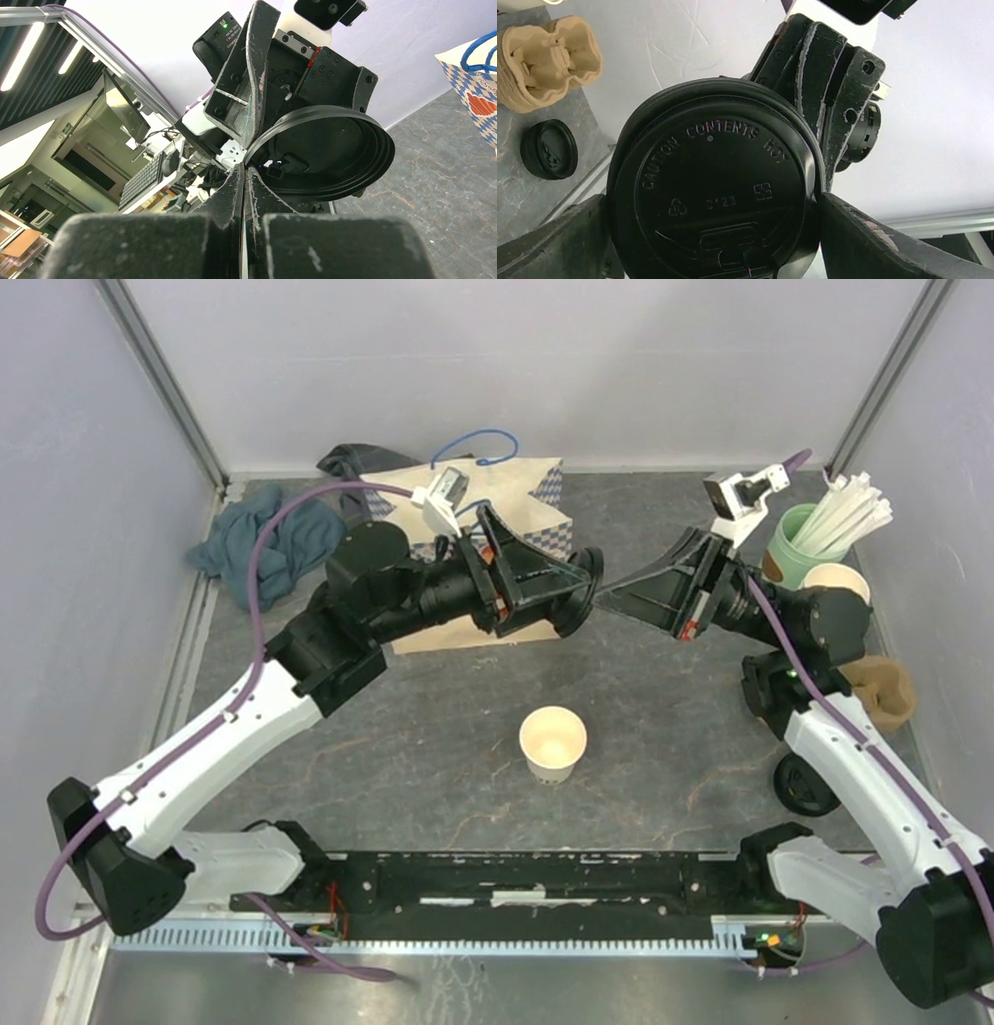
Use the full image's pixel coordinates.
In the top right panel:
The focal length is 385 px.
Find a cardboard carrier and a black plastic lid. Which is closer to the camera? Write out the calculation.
Cardboard carrier: at (543, 59), depth: about 54.8 cm
Black plastic lid: at (716, 186), depth: about 13.0 cm
Depths: 13.0 < 54.8
Closer: black plastic lid
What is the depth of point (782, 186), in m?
0.13
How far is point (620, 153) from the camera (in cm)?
12.7
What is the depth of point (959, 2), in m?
0.59
